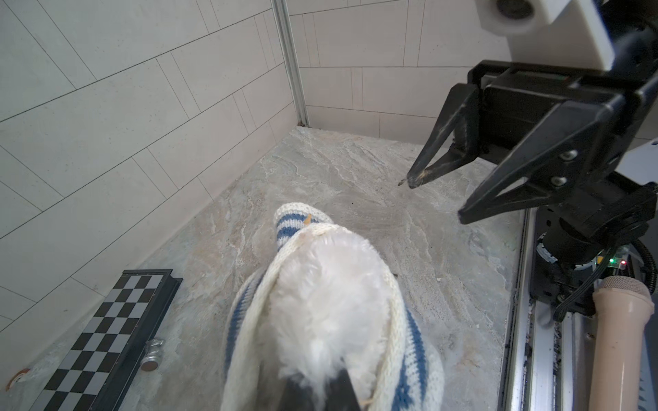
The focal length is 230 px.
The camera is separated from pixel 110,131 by 0.475 metres.
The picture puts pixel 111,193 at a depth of 0.502 metres.
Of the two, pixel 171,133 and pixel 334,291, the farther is pixel 171,133.
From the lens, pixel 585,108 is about 0.124 metres away.
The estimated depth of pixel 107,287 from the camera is 0.538 metres.
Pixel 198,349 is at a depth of 0.405 metres.
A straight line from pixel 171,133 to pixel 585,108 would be 0.686 metres long.
